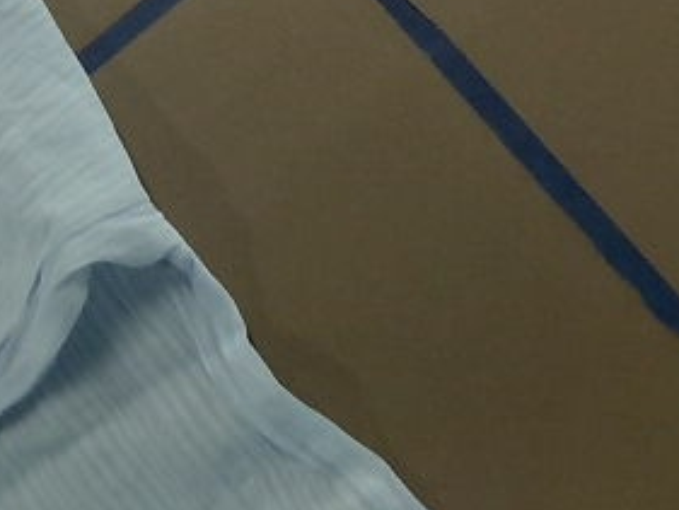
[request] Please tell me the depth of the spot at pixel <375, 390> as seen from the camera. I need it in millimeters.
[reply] 371 mm.
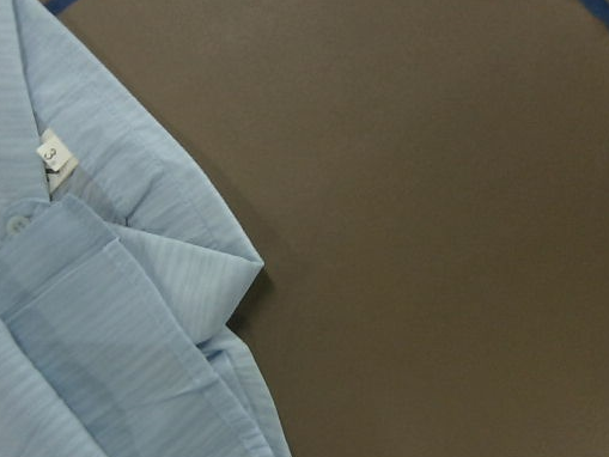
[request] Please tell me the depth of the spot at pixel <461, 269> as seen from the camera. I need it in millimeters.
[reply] 249 mm.
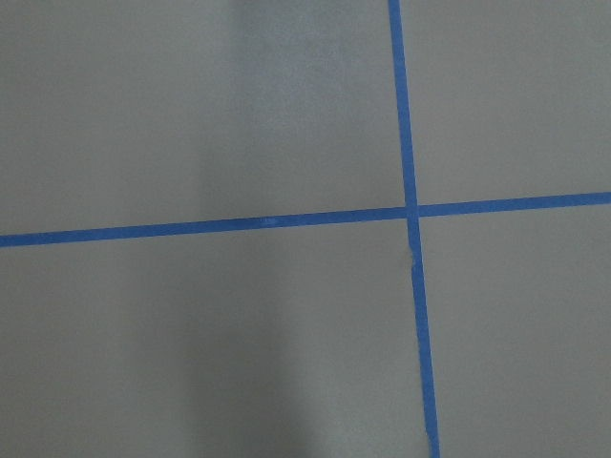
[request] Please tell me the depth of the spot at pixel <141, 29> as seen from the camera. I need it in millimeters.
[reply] 393 mm.
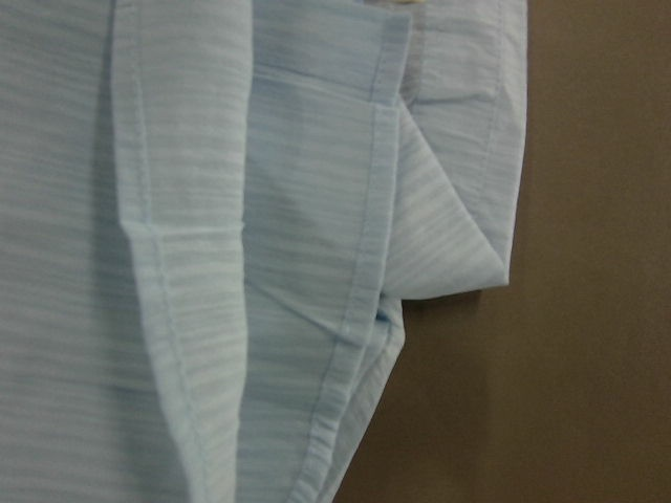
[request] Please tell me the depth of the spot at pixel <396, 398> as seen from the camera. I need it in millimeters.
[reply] 166 mm.
